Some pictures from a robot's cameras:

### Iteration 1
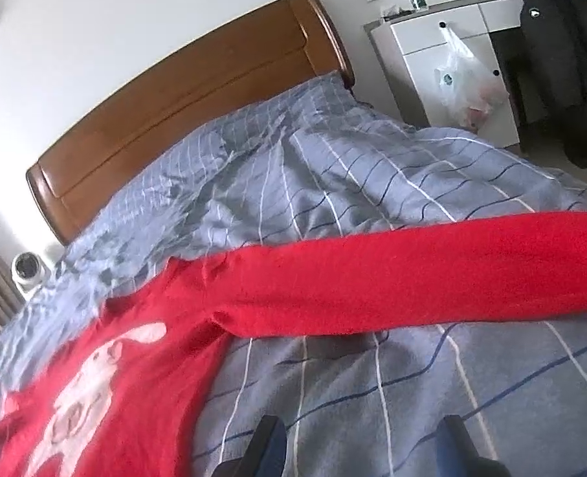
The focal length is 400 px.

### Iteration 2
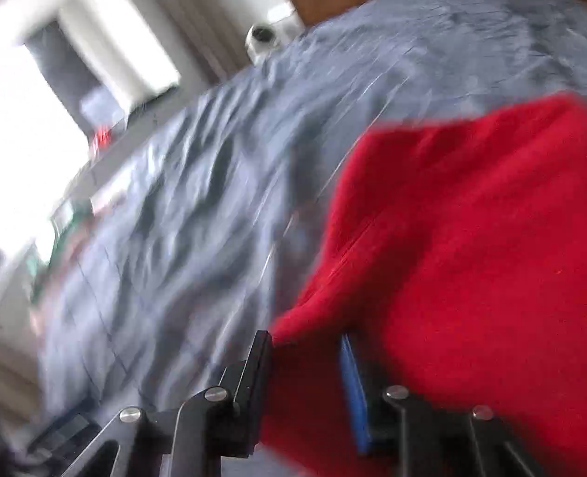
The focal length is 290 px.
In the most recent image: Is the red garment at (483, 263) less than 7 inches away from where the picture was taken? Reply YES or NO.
YES

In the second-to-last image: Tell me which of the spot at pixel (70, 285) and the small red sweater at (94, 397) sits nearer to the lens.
That would be the small red sweater at (94, 397).

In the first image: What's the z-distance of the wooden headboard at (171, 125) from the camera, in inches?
Around 71.7 inches.

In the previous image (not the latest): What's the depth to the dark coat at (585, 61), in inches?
Its depth is about 47.0 inches.

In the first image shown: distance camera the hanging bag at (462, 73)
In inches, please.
Its depth is about 54.8 inches.

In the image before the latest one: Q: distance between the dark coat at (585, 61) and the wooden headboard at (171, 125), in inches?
~72.1 inches

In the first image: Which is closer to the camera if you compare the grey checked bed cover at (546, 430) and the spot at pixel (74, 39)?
The grey checked bed cover at (546, 430), it seems.

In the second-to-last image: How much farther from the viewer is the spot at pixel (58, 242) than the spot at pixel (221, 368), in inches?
by 71.8 inches

